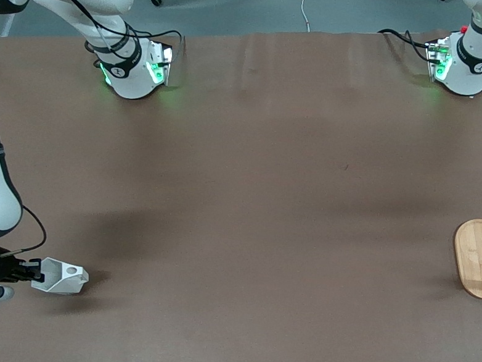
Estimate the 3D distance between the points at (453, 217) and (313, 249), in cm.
40.9
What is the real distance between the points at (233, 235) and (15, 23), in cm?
245.2
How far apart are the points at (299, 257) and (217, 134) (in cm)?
47.1
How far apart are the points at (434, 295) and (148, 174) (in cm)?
88.8
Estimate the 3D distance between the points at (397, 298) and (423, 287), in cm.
7.6
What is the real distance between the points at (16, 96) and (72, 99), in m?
0.183
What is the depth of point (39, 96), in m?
1.310
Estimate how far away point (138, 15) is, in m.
2.479
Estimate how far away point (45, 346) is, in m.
1.036
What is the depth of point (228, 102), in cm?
128.7
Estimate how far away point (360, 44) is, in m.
1.353
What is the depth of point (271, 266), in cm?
109.9
